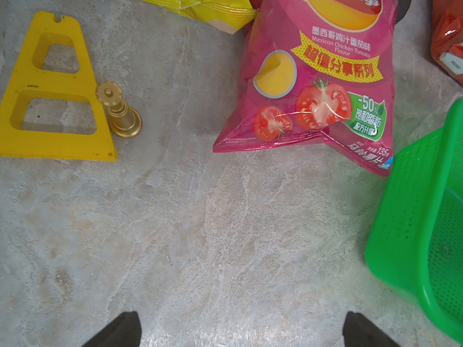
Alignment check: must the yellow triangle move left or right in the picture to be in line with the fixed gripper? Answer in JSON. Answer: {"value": "right"}
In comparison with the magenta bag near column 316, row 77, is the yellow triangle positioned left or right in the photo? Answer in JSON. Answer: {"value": "left"}
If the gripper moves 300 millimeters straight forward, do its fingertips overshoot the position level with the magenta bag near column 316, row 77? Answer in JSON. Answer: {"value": true}
